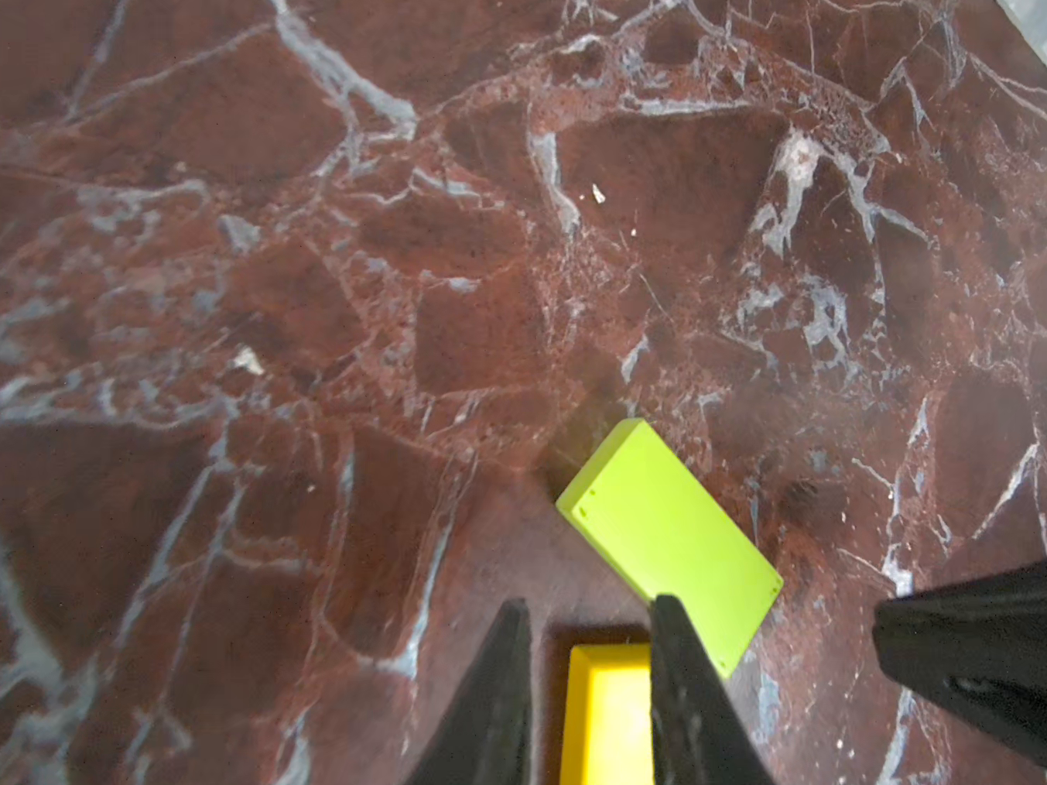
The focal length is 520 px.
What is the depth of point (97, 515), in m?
0.106
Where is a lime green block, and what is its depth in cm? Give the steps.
Pixel: (634, 500)
Edges: (593, 456), (757, 630)
Span in pixels = √((757 − 593)² + (630 − 456)²) = 239 px
Real span ≈ 6.3 cm
Distance = focal length × real span / span in pixels = 520 × 6.3 / 239 = 13.7 cm
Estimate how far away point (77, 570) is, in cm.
10.4
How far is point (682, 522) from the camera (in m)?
0.139
